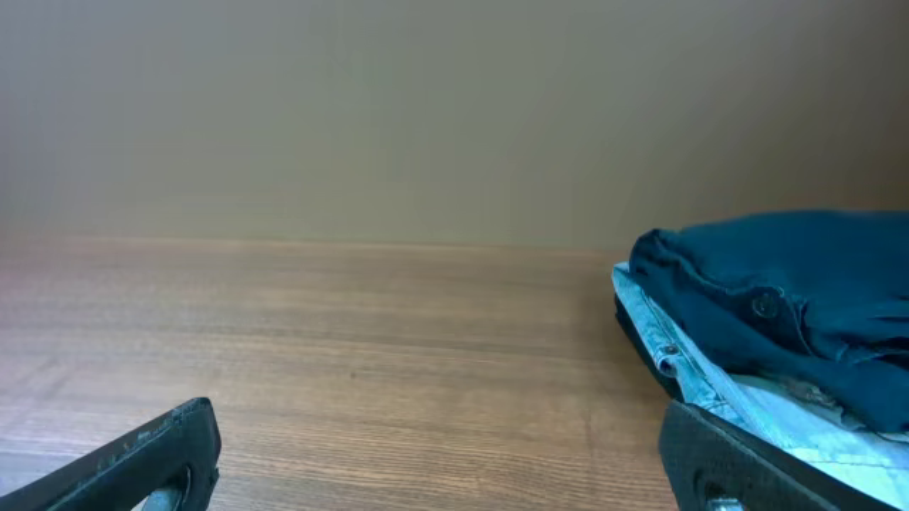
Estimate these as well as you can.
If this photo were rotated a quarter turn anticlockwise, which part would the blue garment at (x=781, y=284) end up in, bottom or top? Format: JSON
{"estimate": "top"}

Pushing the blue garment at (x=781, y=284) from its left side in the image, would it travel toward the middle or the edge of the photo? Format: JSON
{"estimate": "the edge"}

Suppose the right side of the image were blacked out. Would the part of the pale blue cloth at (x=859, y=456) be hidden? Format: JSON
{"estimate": "yes"}

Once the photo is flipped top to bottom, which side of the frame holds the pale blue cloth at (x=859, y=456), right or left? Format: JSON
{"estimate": "right"}

